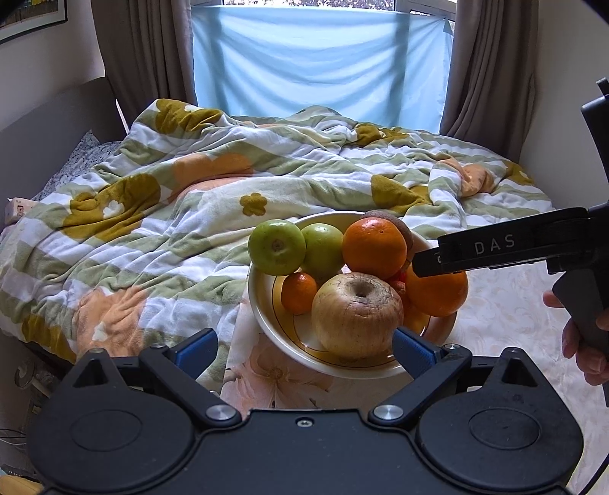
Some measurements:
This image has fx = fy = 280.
**Question:** Pixel (251, 191) and pixel (448, 126): how much farther off is the second one in inches? Digits only.
**Answer:** 20.9

**Question:** Pixel (356, 278) and pixel (84, 242): how much farther off is the second one in inches? Digits only.
**Answer:** 13.6

**Question:** Pixel (282, 233) and pixel (336, 176): how much farther off is the second one in inches? Digits only.
**Answer:** 19.1

**Question:** Please estimate how far pixel (84, 242) lies from pixel (518, 198). In inches, please. Digits only.
**Answer:** 51.7

**Question:** What is the Euclidean distance between pixel (251, 191) and pixel (282, 233) in inches? Digits only.
**Answer:** 18.2

**Question:** How long would a straight line from pixel (448, 126) to pixel (356, 278) be in inches? Digits only.
**Answer:** 55.0

